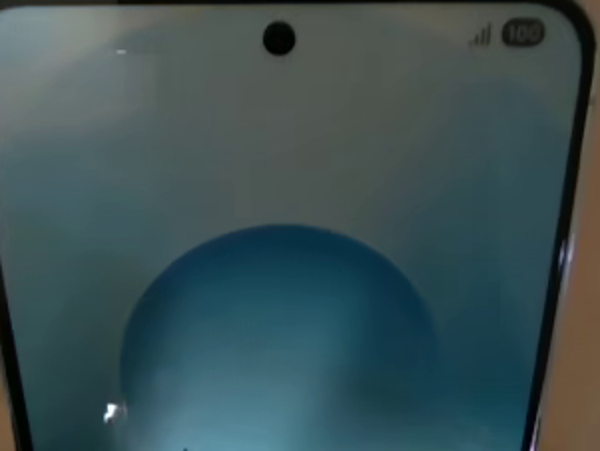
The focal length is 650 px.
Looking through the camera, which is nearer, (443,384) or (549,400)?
(443,384)

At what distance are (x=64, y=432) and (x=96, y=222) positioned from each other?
0.029m

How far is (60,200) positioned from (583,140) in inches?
2.37

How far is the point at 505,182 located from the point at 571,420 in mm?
466

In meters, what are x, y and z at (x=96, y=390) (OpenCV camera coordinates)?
(-0.026, 0.021, 0.080)

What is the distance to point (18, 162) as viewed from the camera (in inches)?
2.81

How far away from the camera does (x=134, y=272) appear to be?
0.249 ft

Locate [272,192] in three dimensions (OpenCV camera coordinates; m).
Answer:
(-0.003, -0.004, 0.074)

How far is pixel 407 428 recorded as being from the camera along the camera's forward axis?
0.278 feet

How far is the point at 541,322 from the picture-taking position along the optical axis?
0.082m

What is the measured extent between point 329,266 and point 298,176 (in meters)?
0.012

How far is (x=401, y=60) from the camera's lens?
7.2 cm

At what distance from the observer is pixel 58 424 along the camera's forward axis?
81 mm

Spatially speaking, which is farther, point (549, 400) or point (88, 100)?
point (549, 400)

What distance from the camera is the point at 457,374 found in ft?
0.272

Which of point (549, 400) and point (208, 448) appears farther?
point (549, 400)

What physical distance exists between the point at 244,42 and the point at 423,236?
0.030 meters

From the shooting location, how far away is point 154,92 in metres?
0.070

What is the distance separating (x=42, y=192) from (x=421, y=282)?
4.5cm

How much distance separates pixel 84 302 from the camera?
7.6 cm

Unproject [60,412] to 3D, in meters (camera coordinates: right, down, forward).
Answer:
(-0.031, 0.024, 0.080)
